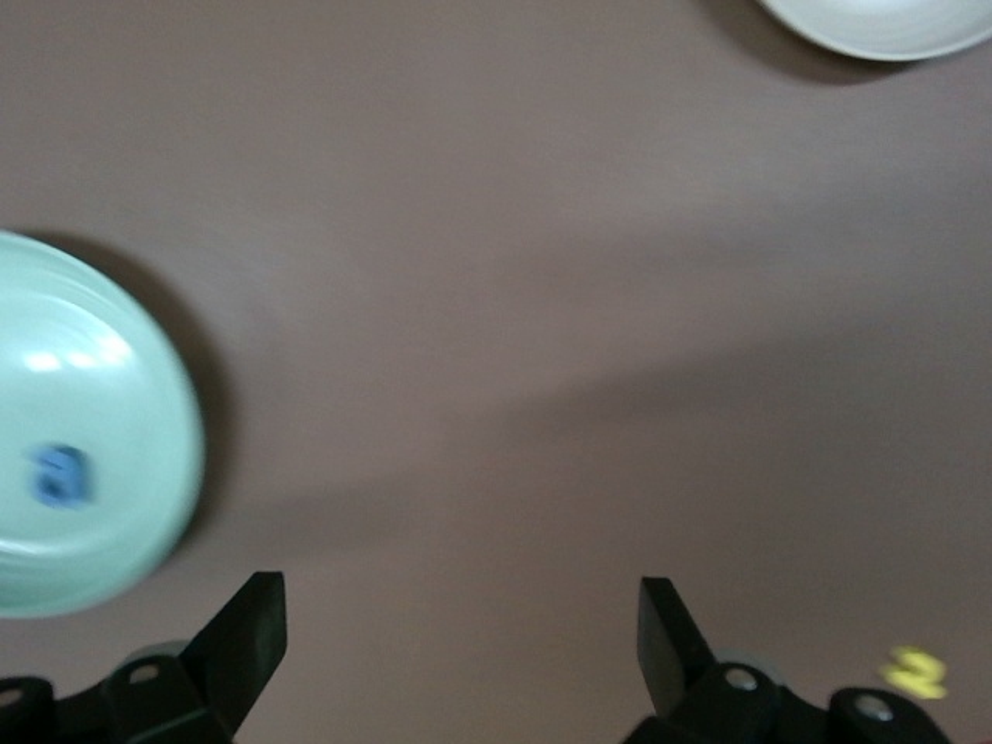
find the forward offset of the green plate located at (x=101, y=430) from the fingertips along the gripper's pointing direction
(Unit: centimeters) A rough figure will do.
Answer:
16 centimeters
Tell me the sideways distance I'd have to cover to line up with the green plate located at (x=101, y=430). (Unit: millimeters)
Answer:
205 millimeters left
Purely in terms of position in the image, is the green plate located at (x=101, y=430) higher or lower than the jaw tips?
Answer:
higher
